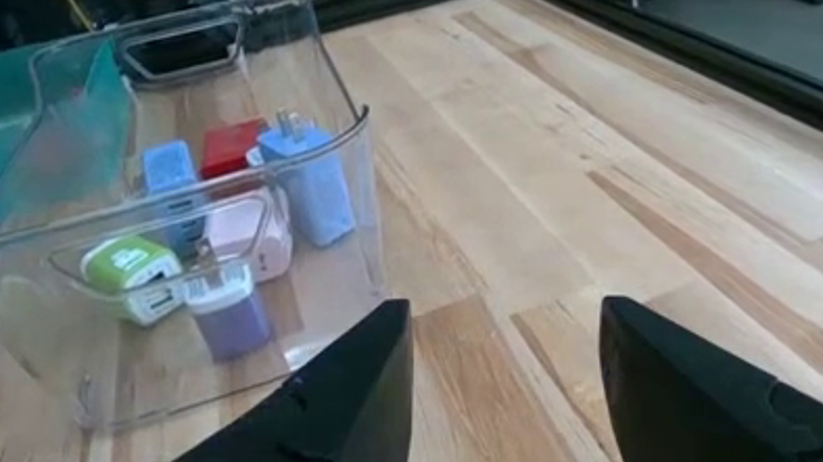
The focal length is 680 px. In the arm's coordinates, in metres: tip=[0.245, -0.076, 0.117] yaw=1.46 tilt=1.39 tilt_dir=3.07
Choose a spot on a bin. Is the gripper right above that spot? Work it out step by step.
Bin: pixel (86, 396)
Going straight down, the gripper lands: below the image
Gap right in the image ≈ -0.185 m
Gap up in the image ≈ 0.114 m
Image right, in the arm's axes = (cos(yaw), sin(yaw)) = (cos(1.46), sin(1.46)) = (0.111, 0.994)
Image up, in the arm's axes = (-sin(yaw), cos(yaw)) = (-0.994, 0.111)
Move = gap right · image right + gap up · image up = -0.185 · (0.111, 0.994) + 0.114 · (-0.994, 0.111) = (-0.134, -0.171) m
Goal = tip + move = (0.245, -0.076) + (-0.134, -0.171) = (0.111, -0.247) m
Distance to move = √((-0.134)² + (-0.171)²) = 0.217 m
Lined up (within 0.02 m)? 0.217 ≥ 0.02, so no
